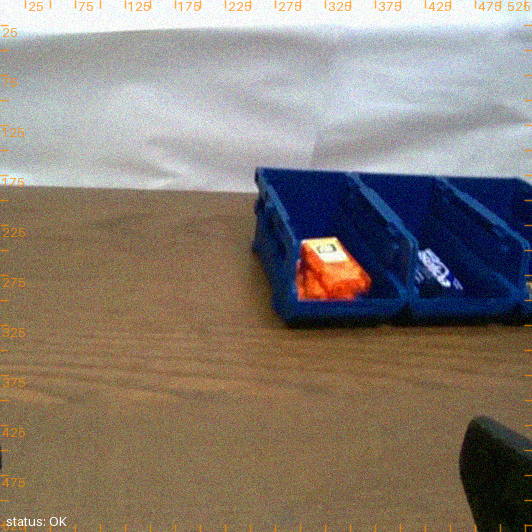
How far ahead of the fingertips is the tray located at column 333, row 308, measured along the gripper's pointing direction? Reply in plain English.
Roughly 26.2 centimetres.
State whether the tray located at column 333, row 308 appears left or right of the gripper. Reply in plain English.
Going by the photo, right.
